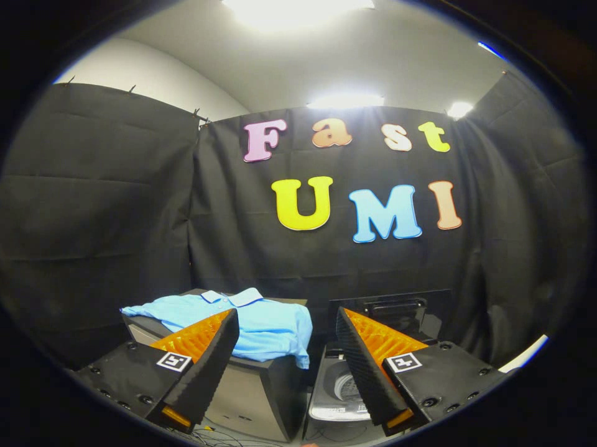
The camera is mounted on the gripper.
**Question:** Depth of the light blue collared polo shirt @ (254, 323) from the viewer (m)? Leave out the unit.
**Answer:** 0.315

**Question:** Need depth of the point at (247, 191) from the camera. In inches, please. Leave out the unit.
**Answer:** 41.5

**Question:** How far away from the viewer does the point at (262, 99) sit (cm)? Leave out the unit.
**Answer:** 236.7

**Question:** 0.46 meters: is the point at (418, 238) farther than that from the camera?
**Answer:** yep

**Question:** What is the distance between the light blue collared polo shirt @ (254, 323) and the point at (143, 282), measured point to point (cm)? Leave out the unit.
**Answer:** 70.9

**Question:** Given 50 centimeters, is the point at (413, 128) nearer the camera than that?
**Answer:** nope

